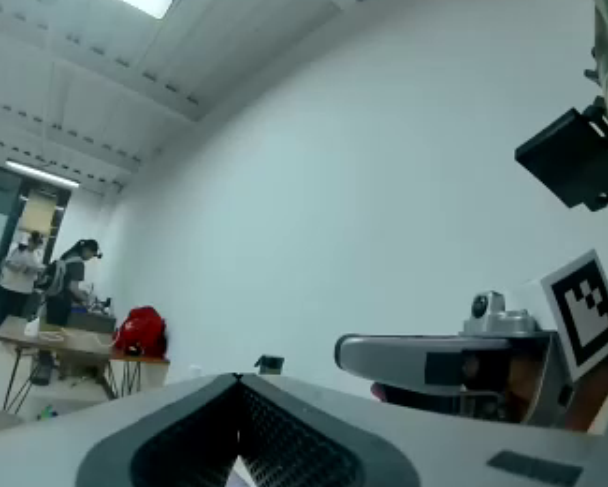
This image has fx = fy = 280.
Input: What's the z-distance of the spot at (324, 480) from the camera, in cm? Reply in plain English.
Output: 7.0cm.
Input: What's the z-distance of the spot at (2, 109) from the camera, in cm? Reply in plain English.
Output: 201.4cm.
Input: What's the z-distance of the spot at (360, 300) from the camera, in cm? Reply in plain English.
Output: 88.9cm.
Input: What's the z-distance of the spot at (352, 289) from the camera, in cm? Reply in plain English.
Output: 91.9cm.
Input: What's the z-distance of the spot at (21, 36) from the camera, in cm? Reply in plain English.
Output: 114.7cm.
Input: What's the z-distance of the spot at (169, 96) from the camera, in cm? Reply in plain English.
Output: 213.8cm.
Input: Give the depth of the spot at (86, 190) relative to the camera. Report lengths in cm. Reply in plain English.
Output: Looks like 353.8cm.
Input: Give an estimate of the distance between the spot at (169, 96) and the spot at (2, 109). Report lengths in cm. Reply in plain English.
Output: Around 244.9cm.
